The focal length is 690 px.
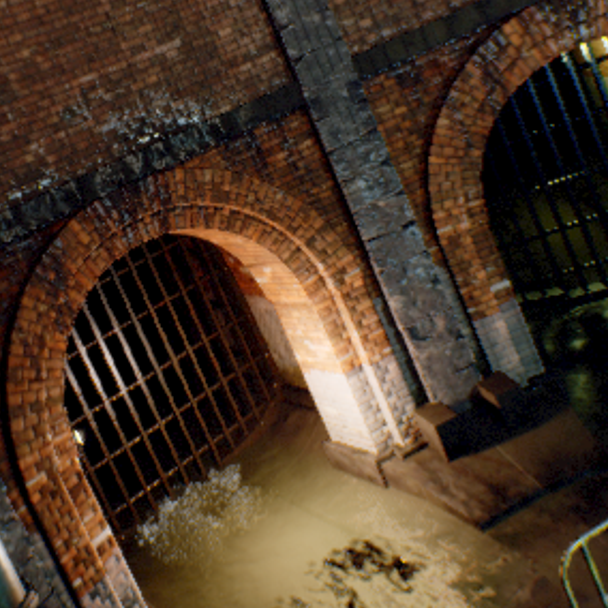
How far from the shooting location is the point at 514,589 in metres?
7.20

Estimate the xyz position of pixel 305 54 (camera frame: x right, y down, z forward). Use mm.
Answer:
(2, -2877, 7645)

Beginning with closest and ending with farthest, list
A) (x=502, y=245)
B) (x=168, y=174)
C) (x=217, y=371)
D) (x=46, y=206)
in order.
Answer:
(x=46, y=206), (x=168, y=174), (x=217, y=371), (x=502, y=245)

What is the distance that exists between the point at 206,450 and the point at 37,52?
7361 millimetres

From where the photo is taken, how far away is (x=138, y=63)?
707cm

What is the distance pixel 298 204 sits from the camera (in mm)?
7997

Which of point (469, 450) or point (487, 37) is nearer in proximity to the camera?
point (487, 37)

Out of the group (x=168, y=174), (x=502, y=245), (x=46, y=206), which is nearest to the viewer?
(x=46, y=206)

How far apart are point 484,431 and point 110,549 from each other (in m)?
4.52

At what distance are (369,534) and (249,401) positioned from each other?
3327 millimetres

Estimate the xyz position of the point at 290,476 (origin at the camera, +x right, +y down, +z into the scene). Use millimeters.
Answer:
(-292, 2318, 10189)

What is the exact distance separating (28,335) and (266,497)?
4955 millimetres

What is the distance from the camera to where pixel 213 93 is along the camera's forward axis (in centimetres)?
752

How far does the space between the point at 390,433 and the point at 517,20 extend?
16.8ft

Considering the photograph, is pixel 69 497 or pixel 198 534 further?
pixel 198 534

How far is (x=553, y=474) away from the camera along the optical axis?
818 centimetres

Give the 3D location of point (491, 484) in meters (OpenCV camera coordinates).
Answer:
(1.91, 1.86, 8.31)

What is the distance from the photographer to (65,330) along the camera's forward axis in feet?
22.1

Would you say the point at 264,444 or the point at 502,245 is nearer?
the point at 264,444

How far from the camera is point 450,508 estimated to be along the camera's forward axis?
27.0ft

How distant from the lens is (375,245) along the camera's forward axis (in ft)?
27.4

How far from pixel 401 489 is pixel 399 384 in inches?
47.7

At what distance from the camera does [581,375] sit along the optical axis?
999 cm
